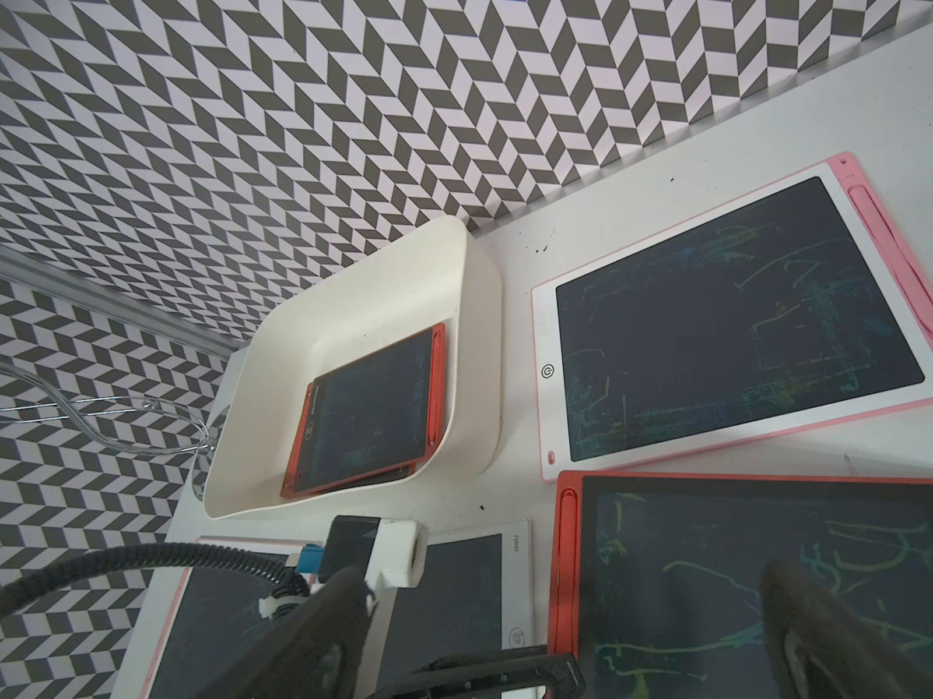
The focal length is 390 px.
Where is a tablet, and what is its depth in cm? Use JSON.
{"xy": [768, 321], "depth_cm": 28.9}
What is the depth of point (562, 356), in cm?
36.3
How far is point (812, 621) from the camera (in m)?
0.074
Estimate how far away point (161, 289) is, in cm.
66.1
